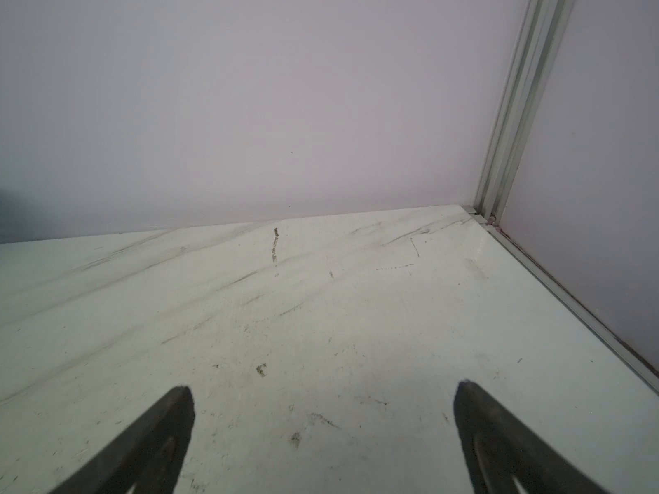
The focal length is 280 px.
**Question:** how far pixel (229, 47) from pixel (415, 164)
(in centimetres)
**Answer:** approx. 27.5 cm

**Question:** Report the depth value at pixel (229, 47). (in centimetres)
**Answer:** approx. 30.2 cm

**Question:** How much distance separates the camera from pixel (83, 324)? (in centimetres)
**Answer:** approx. 25.3 cm

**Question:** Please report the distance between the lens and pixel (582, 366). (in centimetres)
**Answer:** approx. 22.4 cm

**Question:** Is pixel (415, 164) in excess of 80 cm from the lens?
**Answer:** no

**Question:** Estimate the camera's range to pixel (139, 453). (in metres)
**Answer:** approx. 0.069 m

